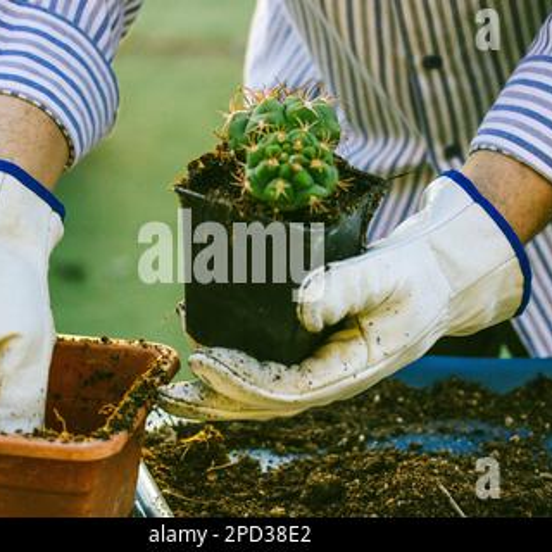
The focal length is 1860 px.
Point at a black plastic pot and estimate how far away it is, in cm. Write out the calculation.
Pixel: (269, 297)
Edges: (194, 338), (376, 176)
Size in pixels = sqrt((376 - 194)^2 + (338 - 176)^2) = 244 px
Real size ≈ 14.8 cm
Distance = focal length * real size / size in pixels = 1860 * 14.8 / 244 = 112.8 cm
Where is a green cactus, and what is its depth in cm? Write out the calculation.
Pixel: (285, 147)
Edges: (256, 94), (316, 207)
Size in pixels = sqrt((316 - 256)^2 + (207 - 94)^2) = 128 px
Real size ≈ 7.6 cm
Distance = focal length * real size / size in pixels = 1860 * 7.6 / 128 = 110.4 cm
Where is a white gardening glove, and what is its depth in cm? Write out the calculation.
Pixel: (378, 309)
Edges: (185, 416), (513, 233)
Size in pixels = sqrt((513 - 185)^2 + (416 - 233)^2) = 376 px
Real size ≈ 23.0 cm
Distance = focal length * real size / size in pixels = 1860 * 23.0 / 376 = 113.8 cm
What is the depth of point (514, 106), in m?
1.200
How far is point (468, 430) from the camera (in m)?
1.339
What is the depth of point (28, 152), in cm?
118.3
